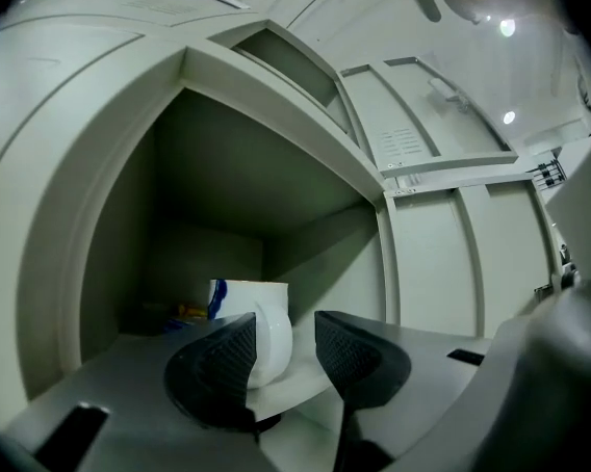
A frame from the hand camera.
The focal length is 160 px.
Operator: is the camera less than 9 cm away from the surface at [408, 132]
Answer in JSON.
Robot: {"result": false}
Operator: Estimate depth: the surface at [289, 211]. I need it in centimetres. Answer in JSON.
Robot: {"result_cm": 30.3}
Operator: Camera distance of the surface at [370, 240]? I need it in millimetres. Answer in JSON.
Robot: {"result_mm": 247}
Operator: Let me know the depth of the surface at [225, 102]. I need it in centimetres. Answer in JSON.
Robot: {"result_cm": 8.1}
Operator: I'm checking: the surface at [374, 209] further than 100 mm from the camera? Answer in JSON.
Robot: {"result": true}
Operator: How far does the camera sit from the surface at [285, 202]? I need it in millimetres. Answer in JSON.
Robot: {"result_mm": 265}
